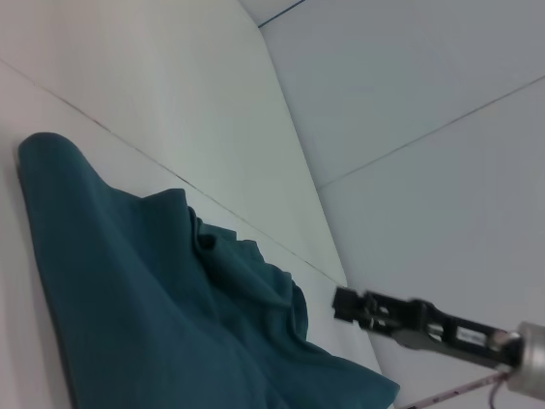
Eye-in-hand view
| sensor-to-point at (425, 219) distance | 91 cm |
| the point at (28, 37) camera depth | 41 cm |
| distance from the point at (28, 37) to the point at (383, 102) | 70 cm |
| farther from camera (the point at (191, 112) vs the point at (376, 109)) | The point at (376, 109) |
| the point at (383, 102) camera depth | 101 cm |
